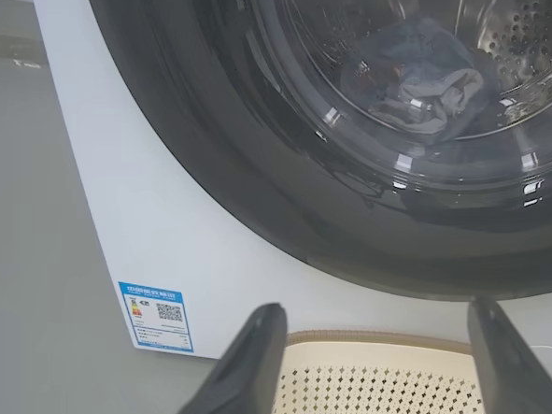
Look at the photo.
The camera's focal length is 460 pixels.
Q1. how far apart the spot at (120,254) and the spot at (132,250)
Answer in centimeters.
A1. 1.5

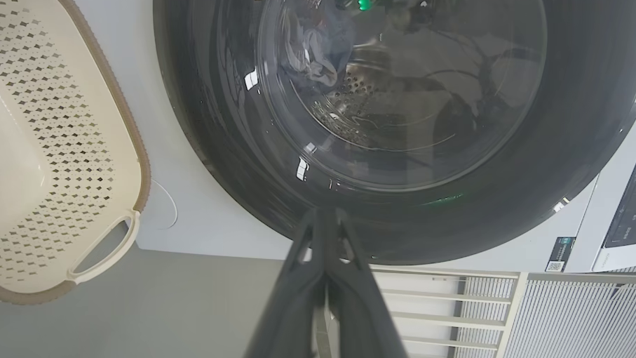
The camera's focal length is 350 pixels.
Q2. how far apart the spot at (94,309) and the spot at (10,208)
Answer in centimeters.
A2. 20.3

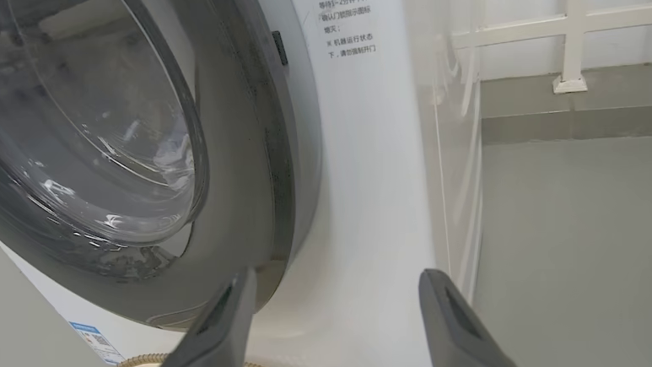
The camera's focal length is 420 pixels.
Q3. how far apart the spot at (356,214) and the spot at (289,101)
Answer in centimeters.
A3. 11.2

